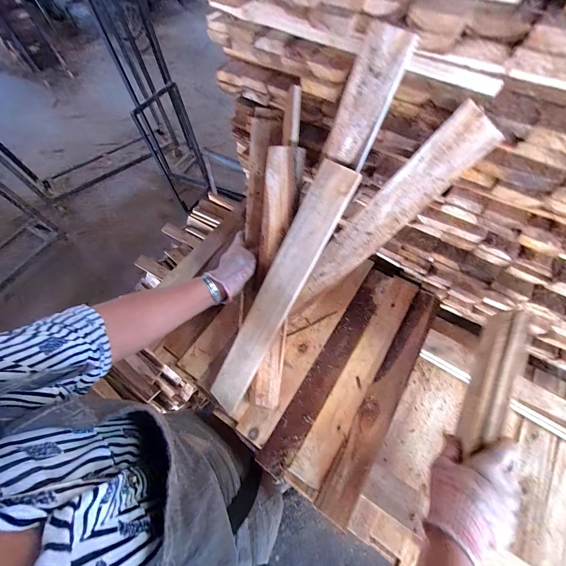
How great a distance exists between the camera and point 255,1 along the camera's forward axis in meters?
0.391

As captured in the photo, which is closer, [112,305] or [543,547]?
[112,305]

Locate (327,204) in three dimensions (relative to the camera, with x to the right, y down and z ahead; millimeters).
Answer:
(68, -120, 390)

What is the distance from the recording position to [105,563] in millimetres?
152

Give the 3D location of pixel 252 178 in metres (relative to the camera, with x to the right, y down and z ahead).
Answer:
(-0.057, -0.197, 0.486)

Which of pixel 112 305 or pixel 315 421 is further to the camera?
pixel 315 421

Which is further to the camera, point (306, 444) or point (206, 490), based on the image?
point (306, 444)

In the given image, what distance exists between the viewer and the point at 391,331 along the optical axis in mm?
585

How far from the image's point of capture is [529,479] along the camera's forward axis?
1.642 feet

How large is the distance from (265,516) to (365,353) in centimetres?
38.5

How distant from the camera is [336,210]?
1.266 feet

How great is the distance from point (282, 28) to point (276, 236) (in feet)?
1.140

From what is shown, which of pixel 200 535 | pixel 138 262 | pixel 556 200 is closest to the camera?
pixel 200 535

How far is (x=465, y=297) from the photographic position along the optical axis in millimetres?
584

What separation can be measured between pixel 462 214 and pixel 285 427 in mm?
504

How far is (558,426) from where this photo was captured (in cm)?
51.2

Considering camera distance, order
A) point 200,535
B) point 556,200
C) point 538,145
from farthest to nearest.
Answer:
point 556,200 → point 538,145 → point 200,535

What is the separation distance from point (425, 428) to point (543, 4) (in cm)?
67.0

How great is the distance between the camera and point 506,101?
12.77 inches

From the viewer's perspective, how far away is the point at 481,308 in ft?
1.884

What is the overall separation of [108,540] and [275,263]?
0.343 m

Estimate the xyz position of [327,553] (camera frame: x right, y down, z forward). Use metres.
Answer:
(0.180, 1.088, 1.033)

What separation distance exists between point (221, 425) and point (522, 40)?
2.630ft
